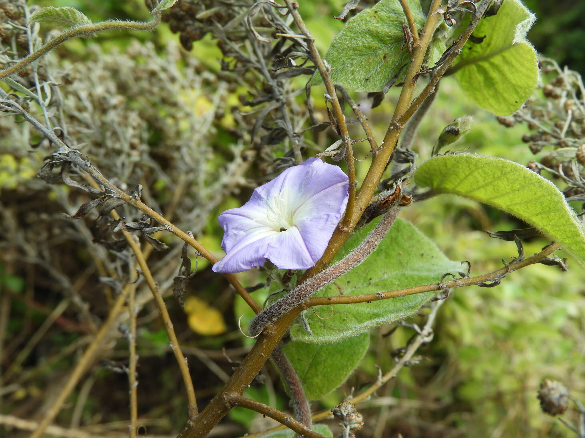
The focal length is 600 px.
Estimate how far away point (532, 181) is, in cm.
19.9
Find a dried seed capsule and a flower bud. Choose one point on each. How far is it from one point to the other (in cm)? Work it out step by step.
Dried seed capsule: pixel (553, 397), depth ≈ 26.3 cm
Flower bud: pixel (453, 132), depth ≈ 21.6 cm
Gap across the image ≈ 12.4 cm
Depth gap = 26.3 − 21.6 = 4.7 cm
Straight-line distance = √(gap across the image² + depth gap²) = √(12.4² + 4.7²) = 13.3 cm
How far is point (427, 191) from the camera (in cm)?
23.3
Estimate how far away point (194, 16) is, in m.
0.30
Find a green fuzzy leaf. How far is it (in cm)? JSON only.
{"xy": [378, 277], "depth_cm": 23.2}
